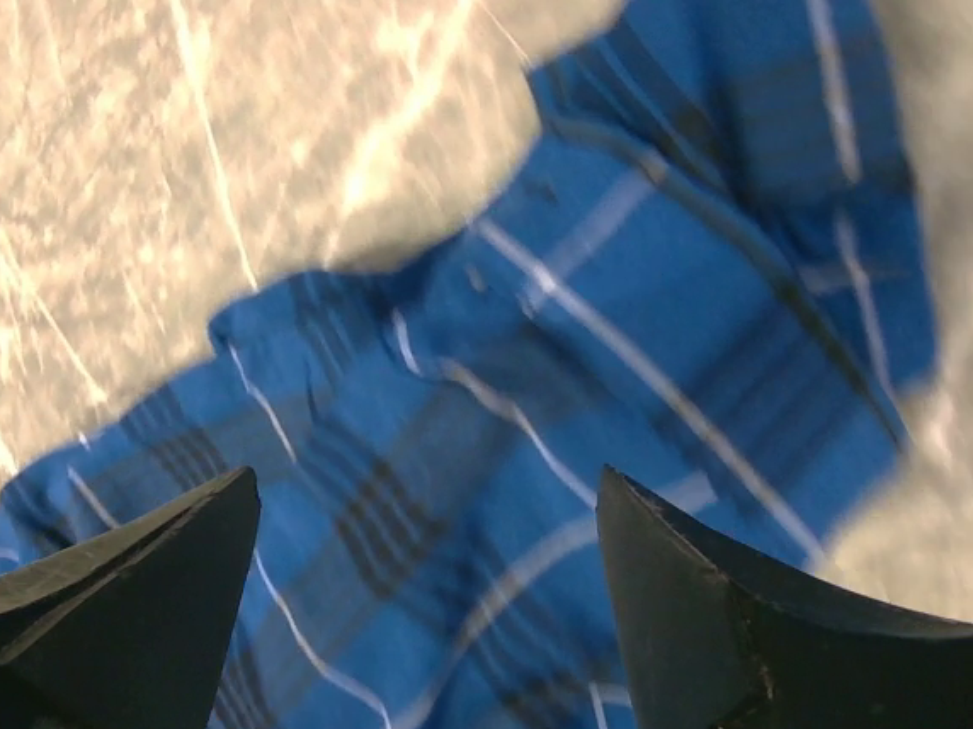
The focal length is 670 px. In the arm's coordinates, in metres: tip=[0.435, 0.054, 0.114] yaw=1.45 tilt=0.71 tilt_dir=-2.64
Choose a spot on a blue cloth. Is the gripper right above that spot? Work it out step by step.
Blue cloth: at (684, 306)
Where the gripper would land: (517, 414)
Offset right in the image ~ 0.042 m
Offset up in the image ~ 0.034 m
Image right, in the arm's axes = (cos(yaw), sin(yaw)) = (cos(1.45), sin(1.45)) = (0.121, 0.993)
Image up, in the arm's axes = (-sin(yaw), cos(yaw)) = (-0.993, 0.121)
Move = offset right * image right + offset up * image up = 0.042 * (0.121, 0.993) + 0.034 * (-0.993, 0.121) = (-0.029, 0.046) m
Goal = tip + move = (0.435, 0.054) + (-0.029, 0.046) = (0.406, 0.100) m
Length of the move = sqrt((-0.029)**2 + 0.046**2) = 0.054 m
Lined up (within 0.02 m)? 0.054 >= 0.02, so no
